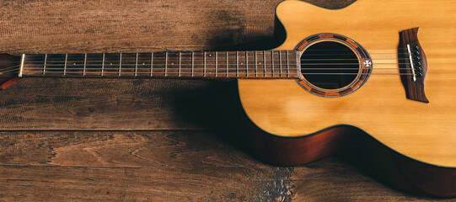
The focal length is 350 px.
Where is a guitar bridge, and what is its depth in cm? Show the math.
Position in the image: (412, 65)
Opposite edges: (407, 29), (416, 100)
Size in the image = √((416 − 407)² + (100 − 29)²) = 72 px
Real size ≈ 12.3 cm
Depth = focal length × real size ÷ size in the image = 350 × 12.3 ÷ 72 = 59.8 cm
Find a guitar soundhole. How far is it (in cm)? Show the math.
Position in the image: (333, 65)
Opposite edges: (300, 58), (370, 72)
Size in the image = √((370 − 300)² + (72 − 58)²) = 71 px
Real size ≈ 12.7 cm
Depth = focal length × real size ÷ size in the image = 350 × 12.7 ÷ 71 = 62.6 cm
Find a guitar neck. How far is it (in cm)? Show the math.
Position in the image: (163, 66)
Opposite edges: (22, 66), (297, 63)
Size in the image = √((297 − 22)² + (66 − 63)²) = 275 px
Real size ≈ 47.2 cm
Depth = focal length × real size ÷ size in the image = 350 × 47.2 ÷ 275 = 60.1 cm
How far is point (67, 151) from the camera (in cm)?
67.9
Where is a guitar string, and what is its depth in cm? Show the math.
Position in the image: (270, 74)
Opposite edges: (34, 74), (412, 74)
Size in the image = 412 − 34 = 378 px
Real size ≈ 64.8 cm
Depth = focal length × real size ÷ size in the image = 350 × 64.8 ÷ 378 = 60.0 cm
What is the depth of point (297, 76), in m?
0.590
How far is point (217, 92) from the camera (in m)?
0.698
